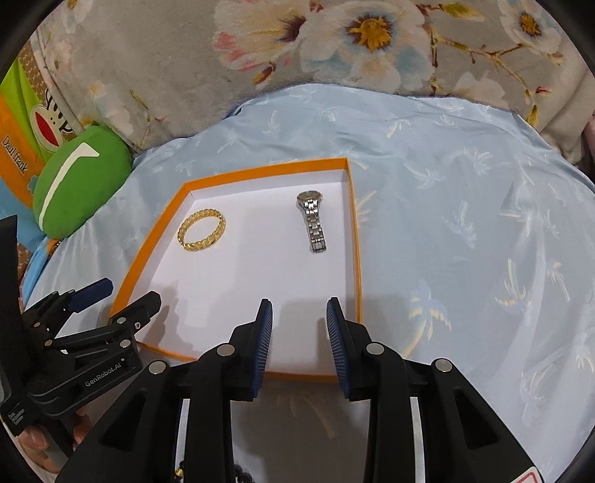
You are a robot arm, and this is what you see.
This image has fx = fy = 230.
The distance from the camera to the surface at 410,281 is 15.7 cm.
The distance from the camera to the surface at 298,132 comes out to 29.5 cm.
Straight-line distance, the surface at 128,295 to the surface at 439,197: 32.5 cm.
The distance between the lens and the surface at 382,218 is 20.0 cm.
